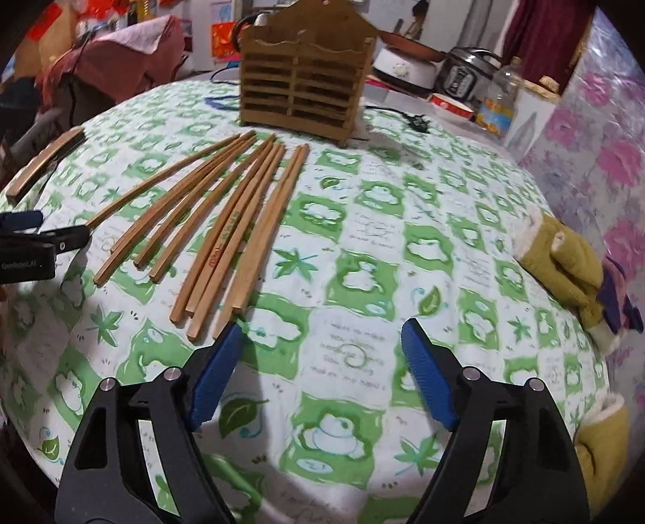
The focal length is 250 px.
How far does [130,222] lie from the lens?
0.487 ft

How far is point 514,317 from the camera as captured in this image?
5.98 inches

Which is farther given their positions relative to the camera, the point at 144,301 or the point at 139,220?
the point at 139,220

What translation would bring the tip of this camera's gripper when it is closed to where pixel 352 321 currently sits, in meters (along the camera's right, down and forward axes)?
(0.015, -0.002, 0.004)

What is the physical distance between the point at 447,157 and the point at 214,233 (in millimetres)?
332

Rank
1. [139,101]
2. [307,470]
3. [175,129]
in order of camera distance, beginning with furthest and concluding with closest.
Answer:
[139,101], [175,129], [307,470]

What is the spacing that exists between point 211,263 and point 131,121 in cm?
35.4

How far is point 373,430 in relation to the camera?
0.10 m

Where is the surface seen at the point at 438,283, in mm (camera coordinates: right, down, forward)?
(80, 17, 159)

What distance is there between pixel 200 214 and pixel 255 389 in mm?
124

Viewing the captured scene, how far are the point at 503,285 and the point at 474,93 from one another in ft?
2.51

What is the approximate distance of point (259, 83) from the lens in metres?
0.23

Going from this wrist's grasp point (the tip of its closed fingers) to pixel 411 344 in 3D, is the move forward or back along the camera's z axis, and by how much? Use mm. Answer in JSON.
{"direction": "back", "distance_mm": 25}

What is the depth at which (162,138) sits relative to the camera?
0.23m

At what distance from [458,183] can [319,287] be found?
23.3 cm

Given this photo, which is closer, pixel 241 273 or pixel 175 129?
pixel 241 273

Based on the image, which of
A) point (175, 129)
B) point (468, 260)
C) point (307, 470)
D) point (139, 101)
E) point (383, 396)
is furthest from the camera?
point (139, 101)

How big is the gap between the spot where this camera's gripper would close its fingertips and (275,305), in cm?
2.9

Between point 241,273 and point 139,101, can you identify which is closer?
point 241,273

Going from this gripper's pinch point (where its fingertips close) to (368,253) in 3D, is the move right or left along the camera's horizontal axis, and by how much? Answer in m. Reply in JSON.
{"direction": "right", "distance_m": 0.030}

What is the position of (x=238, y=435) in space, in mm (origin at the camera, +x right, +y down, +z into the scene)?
(-38, 80, 86)

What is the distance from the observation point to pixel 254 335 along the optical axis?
0.12 m

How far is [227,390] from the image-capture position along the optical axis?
3.89 inches

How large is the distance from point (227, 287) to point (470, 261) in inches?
7.18

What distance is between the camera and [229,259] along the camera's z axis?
14.4 cm

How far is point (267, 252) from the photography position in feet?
0.51

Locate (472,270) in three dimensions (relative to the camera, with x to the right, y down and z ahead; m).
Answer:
(0.120, 0.010, 0.173)
